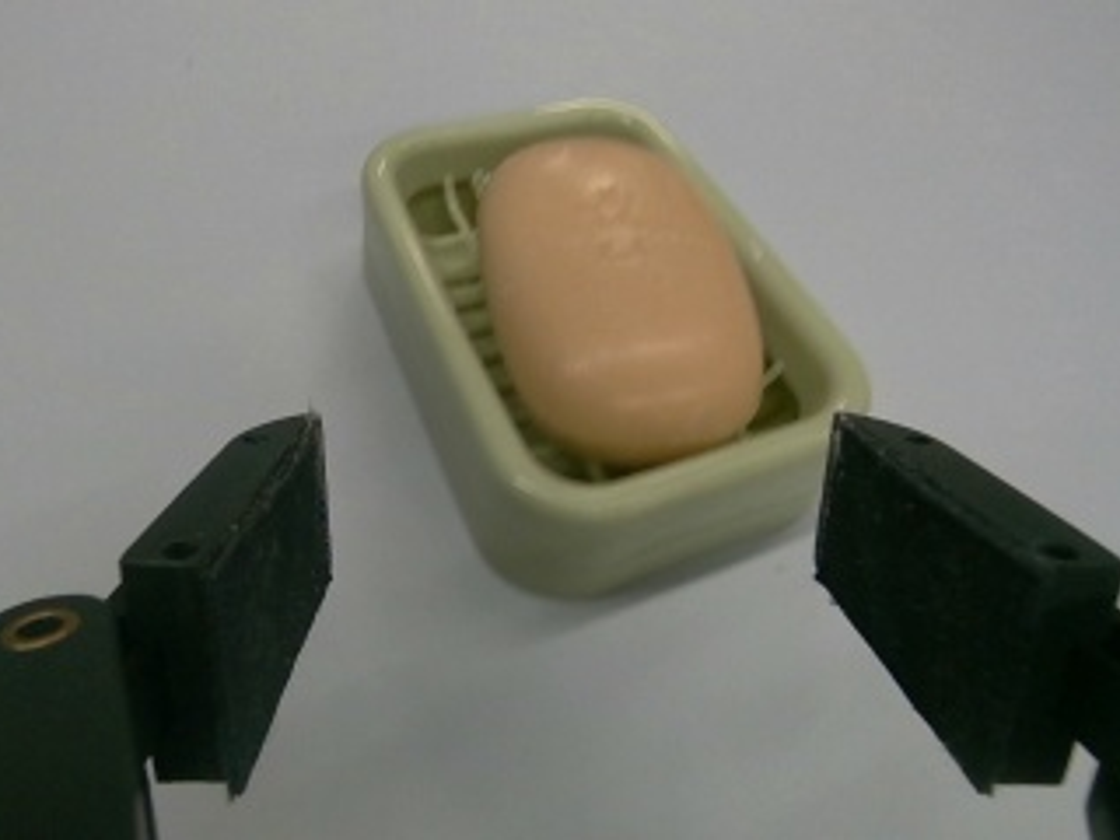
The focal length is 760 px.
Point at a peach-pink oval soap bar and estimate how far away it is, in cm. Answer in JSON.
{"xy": [617, 299], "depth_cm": 15.6}
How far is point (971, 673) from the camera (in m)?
0.076
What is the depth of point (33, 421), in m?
0.179
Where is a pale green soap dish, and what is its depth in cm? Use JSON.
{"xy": [628, 516], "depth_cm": 14.0}
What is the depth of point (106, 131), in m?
0.245
